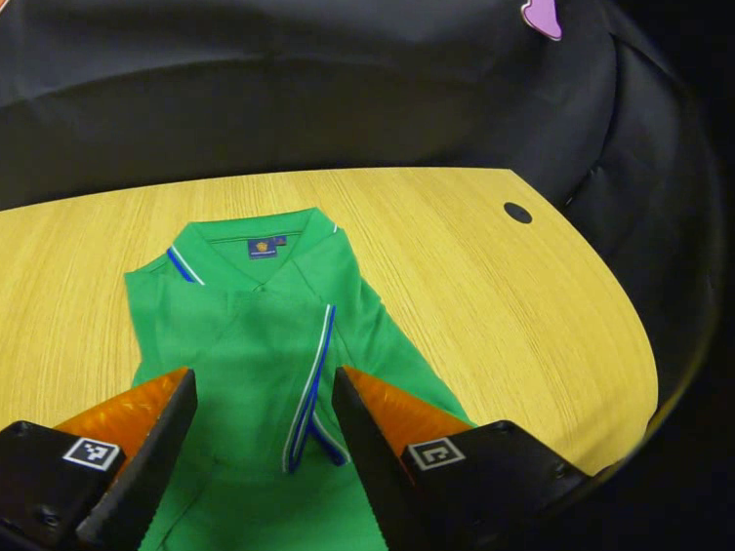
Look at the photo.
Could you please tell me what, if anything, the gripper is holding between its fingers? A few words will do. Nothing, the fingers are open
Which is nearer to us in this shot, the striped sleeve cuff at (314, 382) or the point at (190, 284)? the striped sleeve cuff at (314, 382)
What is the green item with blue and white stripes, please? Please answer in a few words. A polo shirt
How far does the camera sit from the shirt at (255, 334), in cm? about 22.6cm
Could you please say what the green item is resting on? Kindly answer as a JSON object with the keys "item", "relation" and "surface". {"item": "green shirt", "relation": "on", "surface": "wooden table"}
